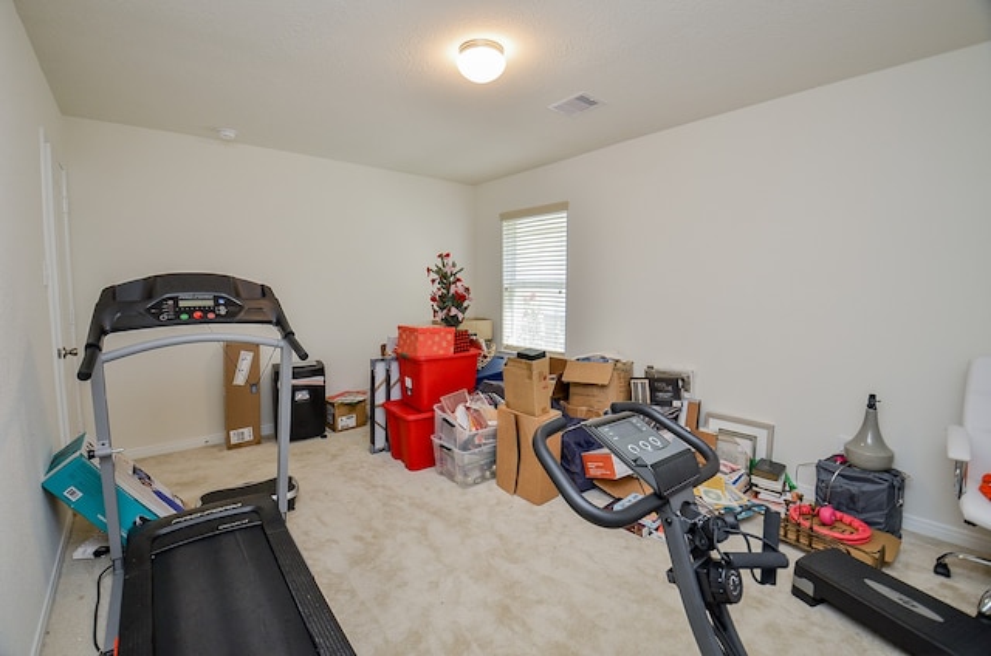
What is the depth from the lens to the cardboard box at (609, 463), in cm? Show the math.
Edge pixels: (584, 472), (632, 472)
Physical size across the line of sight: about 30.3 cm
Size in the image = 632 - 584 = 48 px
Focal length: about 440 px
Depth = focal length * physical size / size in the image = 440 * 30.3 / 48 = 277.8 cm
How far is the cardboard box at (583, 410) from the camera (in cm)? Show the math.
Edge pixels: (560, 403), (607, 411)
Physical size across the line of sight: about 35.8 cm
Size in the image = sqrt((607 - 560)^2 + (411 - 403)^2) = 48 px
Depth = focal length * physical size / size in the image = 440 * 35.8 / 48 = 328.2 cm
